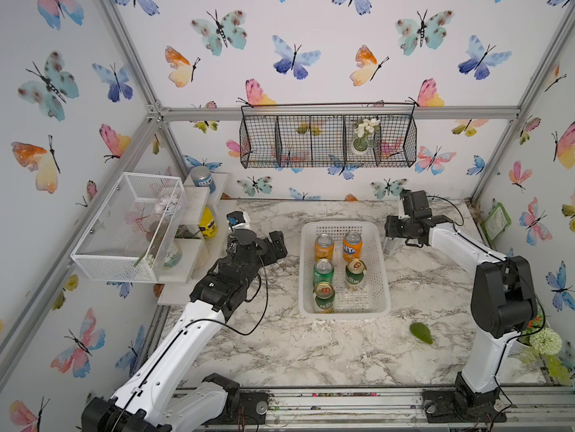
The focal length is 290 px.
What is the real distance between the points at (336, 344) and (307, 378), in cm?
12.4
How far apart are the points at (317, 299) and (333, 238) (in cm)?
22.4
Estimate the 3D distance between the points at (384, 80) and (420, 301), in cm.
70.7
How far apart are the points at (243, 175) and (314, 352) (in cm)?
72.6
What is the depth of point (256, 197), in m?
1.256
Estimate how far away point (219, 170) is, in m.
1.156
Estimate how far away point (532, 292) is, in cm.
52.2
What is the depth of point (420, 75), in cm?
89.2
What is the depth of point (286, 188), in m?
1.227
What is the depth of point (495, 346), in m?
0.557
